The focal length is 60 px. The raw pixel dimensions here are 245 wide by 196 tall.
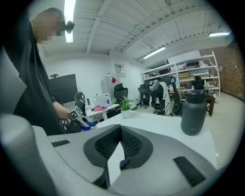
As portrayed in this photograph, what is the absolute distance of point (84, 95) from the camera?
1.08 m

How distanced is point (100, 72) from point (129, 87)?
1360 mm

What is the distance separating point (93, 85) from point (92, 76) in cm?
30.8

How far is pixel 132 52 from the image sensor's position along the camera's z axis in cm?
253.8

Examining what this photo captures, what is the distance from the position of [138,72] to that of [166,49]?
2.14 m

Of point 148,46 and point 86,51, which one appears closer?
point 86,51

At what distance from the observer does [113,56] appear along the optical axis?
2.15m

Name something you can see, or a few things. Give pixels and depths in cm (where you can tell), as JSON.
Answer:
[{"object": "cloth", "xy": [92, 124], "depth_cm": 42.7}, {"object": "dark jug", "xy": [194, 113]}]

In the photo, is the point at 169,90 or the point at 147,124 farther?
the point at 169,90

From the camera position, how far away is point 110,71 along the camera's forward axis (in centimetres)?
223.1

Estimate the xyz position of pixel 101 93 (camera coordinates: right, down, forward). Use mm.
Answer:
(-765, -112, 2012)

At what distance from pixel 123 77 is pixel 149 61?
2418 millimetres

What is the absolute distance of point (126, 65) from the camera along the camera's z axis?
2.52 m

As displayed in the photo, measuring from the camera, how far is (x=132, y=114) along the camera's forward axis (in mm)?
616

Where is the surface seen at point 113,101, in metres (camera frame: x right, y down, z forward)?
(-0.087, 0.047, 0.536)

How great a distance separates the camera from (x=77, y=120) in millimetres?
353

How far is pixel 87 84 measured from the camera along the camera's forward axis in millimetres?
1759

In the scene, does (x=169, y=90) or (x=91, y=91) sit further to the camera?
(x=91, y=91)
